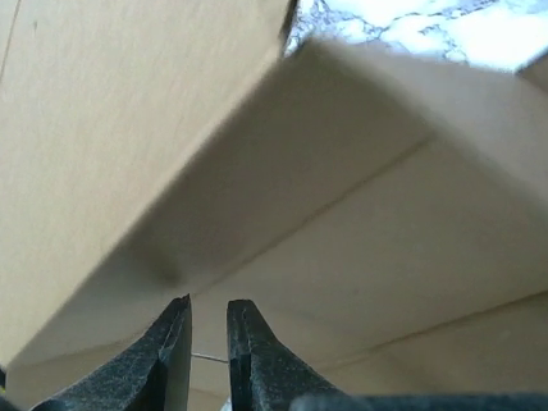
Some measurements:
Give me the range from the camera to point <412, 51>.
I'd estimate 319 mm.

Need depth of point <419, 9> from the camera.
About 330 mm.

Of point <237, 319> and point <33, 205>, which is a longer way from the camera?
Point <33, 205>, I'd say.

